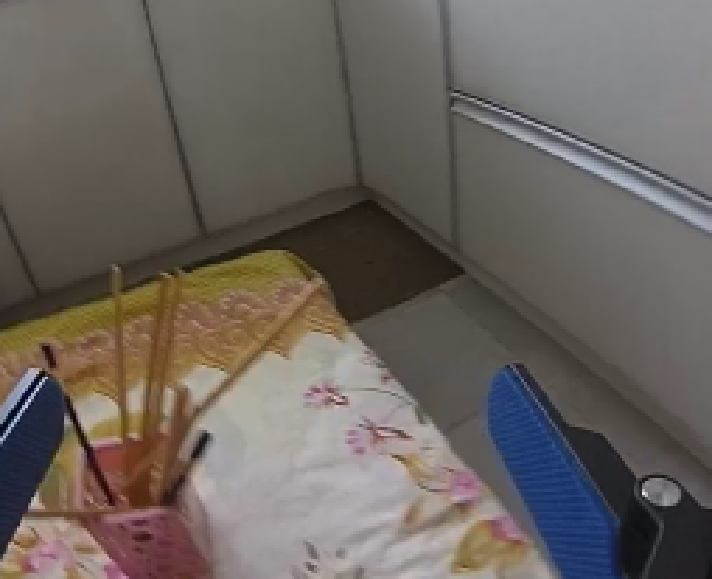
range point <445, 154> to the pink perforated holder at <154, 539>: 83.8 centimetres
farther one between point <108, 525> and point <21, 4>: point <21, 4>
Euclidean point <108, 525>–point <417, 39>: 88.9 centimetres
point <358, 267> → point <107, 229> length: 55.5 centimetres
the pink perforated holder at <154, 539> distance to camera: 36.1 centimetres
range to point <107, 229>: 113.4 centimetres
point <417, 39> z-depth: 93.1 centimetres
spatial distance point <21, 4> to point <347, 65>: 71.1 centimetres
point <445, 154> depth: 101.6 centimetres
